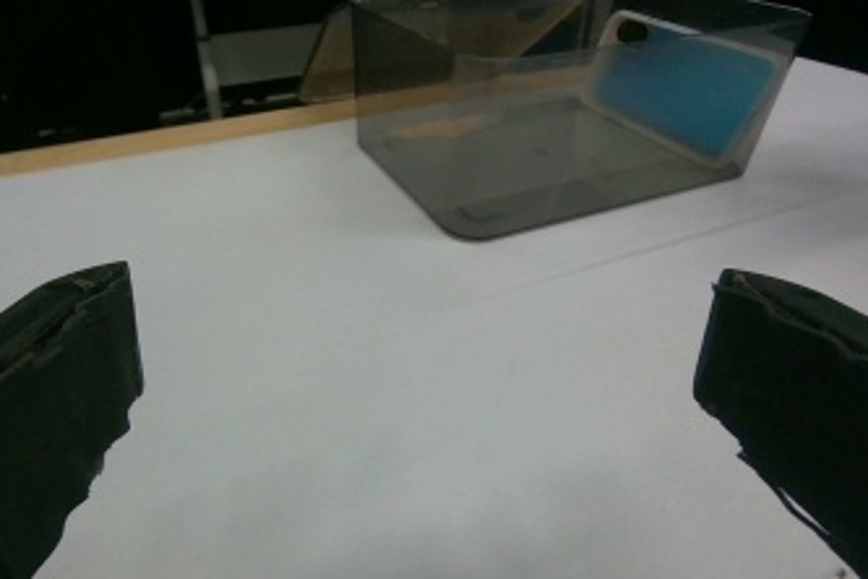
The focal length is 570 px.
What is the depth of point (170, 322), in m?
0.26
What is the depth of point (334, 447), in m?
0.20
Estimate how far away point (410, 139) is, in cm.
33.1
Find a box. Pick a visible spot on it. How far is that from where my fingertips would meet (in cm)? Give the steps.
Where the fingertips would meet: at (413, 304), depth ≈ 11.4 cm
Box: at (572, 123), depth ≈ 28.8 cm
Ahead = object depth - fingertip depth = 28.8 - 11.4 = 17.4 cm
Right of the fingertips ≈ 9.6 cm
Down from the fingertips ≈ -8.0 cm
Distance = √(ahead² + right² + down²) = √(17.4² + 9.6² + (-8.0)²) = 21.4 cm
